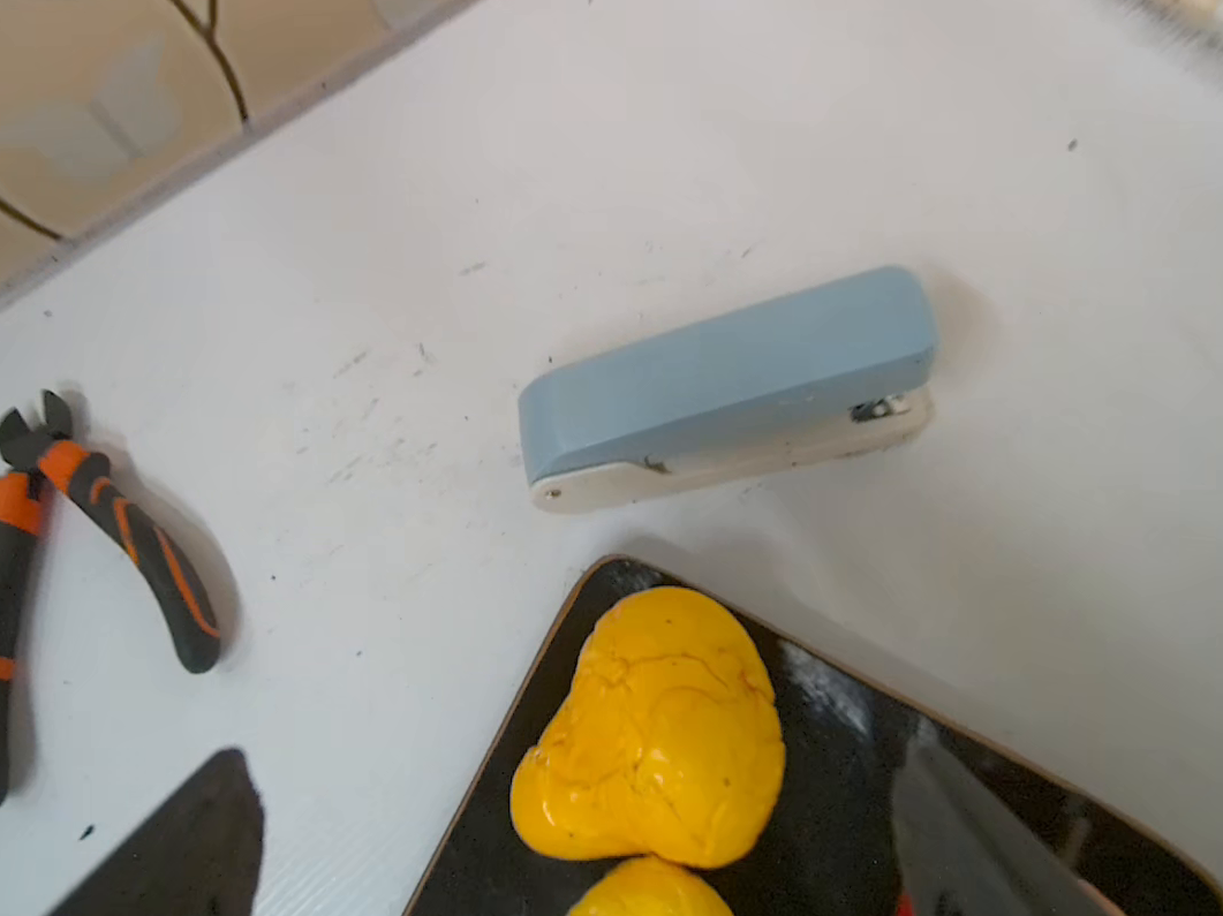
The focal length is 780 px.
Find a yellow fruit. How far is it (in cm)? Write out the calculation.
Location: (648, 770)
Edge pixels: (569, 696), (773, 805)
Size in the image = sqrt((773 - 569)**2 + (805 - 696)**2) = 231 px
True size ~ 6.0 cm
Distance from the camera = focal length * true size / size in the image = 780 * 6.0 / 231 = 20.3 cm
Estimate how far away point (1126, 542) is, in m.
0.273
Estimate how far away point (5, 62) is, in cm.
38.8
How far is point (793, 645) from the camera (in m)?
0.255
